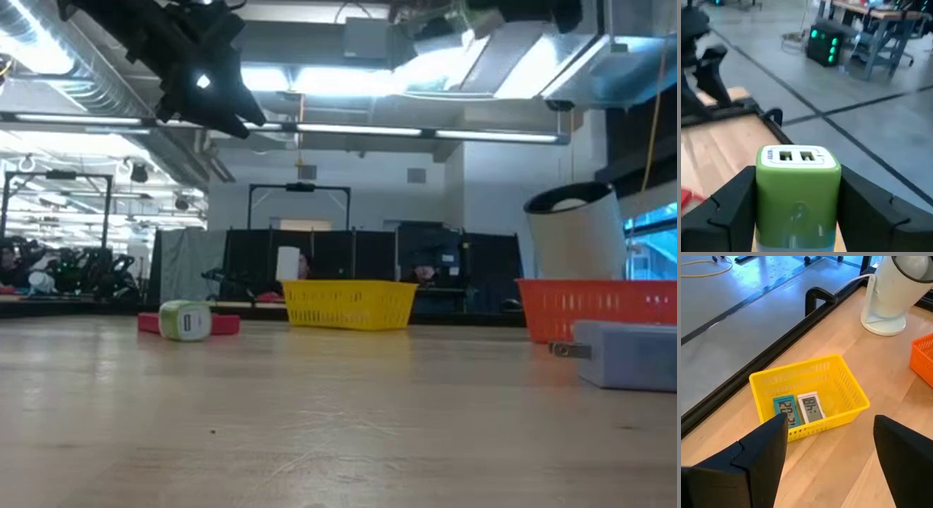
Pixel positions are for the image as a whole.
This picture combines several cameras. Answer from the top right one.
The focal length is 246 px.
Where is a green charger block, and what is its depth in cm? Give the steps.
Position in the image: (797, 192)
Edge pixels: (757, 208), (836, 208)
Span in the image = 836 - 757 = 79 px
Actual span ~ 2.9 cm
Distance from the camera = focal length * actual span / span in the image = 246 * 2.9 / 79 = 9.0 cm
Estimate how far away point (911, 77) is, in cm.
354.0
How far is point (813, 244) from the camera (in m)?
0.09
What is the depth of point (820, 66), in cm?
356.3
